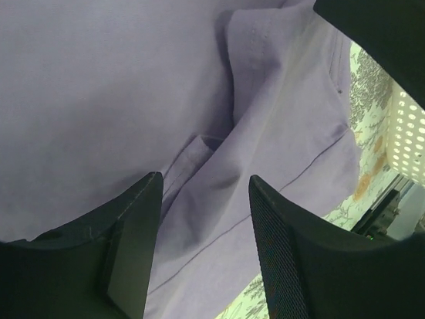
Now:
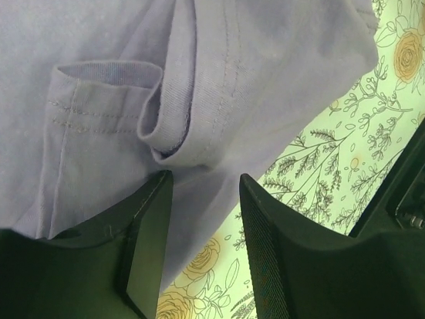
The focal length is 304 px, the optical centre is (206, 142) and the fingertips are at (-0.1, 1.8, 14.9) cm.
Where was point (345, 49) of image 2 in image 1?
[343, 185]
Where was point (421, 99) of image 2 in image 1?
[358, 212]
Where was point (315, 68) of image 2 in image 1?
[328, 194]
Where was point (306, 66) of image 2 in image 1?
[322, 194]
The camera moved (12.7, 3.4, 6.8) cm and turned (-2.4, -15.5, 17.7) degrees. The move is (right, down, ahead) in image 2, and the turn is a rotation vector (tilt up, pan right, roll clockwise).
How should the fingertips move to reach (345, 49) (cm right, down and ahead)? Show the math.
Same point in image 1: (343, 185)
Lens distortion: small
With the camera's turn undone = (343, 185) rotated by (2.4, 15.5, -17.7) degrees = (464, 113)
Parallax in x = 464 − 345 = 119 px
Pixels from centre = 464 − 206 = 258 px
Depth = (focal length × move right − pixels from centre × move ahead) ÷ parallax = (304 × 12.7 − 258 × 6.8) ÷ 119 = (3860.8 − 1754.4) ÷ 119 = 2106.4 ÷ 119 = 17.7 cm
Right of the camera = (x − centre x) × depth ÷ focal length = (345 − 206) × 17.7 ÷ 304 = 8.1 cm
Down from the camera = (y − centre y) × depth ÷ focal length = (49 − 142) × 17.7 ÷ 304 = -5.4 cm
From the fingertips = (right, down, depth) − fingertips = (8.1, -5.4, 17.7) − (-0.1, 1.8, 14.9) = (8.2, -7.2, 2.8) cm
Between the fingers? no
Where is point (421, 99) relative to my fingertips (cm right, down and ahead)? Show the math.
Same point in image 1: (358, 212)
Lens distortion: small
With the camera's turn undone = (358, 212) rotated by (2.4, 15.5, -17.7) degrees = (494, 138)
Parallax in x = 494 − 421 = 73 px
Pixels from centre = 494 − 206 = 288 px
Depth = (focal length × move right − pixels from centre × move ahead) ÷ parallax = (304 × 12.7 − 288 × 6.8) ÷ 73 = (3860.8 − 1958.4) ÷ 73 = 1902.4 ÷ 73 = 26.1 cm
Right of the camera ≈ 18.8 cm
Down from the camera ≈ -3.8 cm
From the fingertips = (right, down, depth) − fingertips = (18.8, -3.8, 26.1) − (-0.1, 1.8, 14.9) = (18.9, -5.6, 11.2) cm
Between the fingers? no
